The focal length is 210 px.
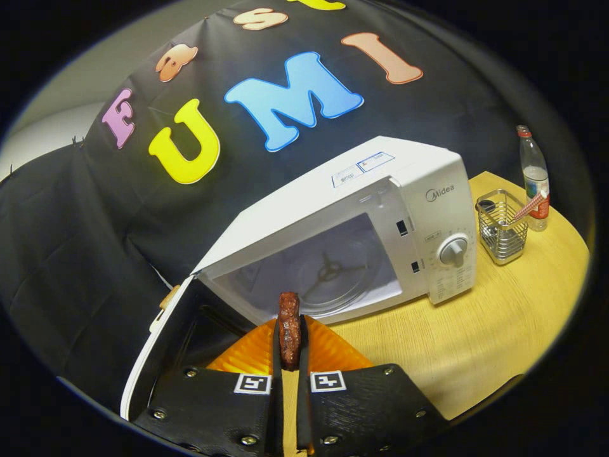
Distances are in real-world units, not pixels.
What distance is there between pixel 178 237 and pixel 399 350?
2.768ft

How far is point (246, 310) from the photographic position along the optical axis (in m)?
0.330

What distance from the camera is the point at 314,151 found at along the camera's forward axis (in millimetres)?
575

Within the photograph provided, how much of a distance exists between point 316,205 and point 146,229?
2.862ft

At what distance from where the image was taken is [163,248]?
0.758 meters

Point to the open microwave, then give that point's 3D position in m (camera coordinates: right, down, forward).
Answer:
(379, 209), at (0.075, -0.022, 0.197)

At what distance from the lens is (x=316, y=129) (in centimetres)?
54.1

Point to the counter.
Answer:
(487, 330)

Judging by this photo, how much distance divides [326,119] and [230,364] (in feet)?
2.083

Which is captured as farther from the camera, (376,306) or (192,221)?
(192,221)

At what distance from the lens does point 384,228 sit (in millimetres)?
210

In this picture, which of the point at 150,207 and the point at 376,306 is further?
the point at 150,207

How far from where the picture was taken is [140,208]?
0.691 m

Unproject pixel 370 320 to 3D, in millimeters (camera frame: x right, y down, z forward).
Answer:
(112, 173, 303)

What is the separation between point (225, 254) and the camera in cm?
25.3

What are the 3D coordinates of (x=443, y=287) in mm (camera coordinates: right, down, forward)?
(187, 87, 222)

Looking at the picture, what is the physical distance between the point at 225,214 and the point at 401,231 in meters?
0.616

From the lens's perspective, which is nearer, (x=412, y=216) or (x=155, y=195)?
(x=412, y=216)

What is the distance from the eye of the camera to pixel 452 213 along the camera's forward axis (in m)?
0.162

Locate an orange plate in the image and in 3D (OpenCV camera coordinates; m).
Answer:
[252,355], at (-0.025, 0.072, 0.082)
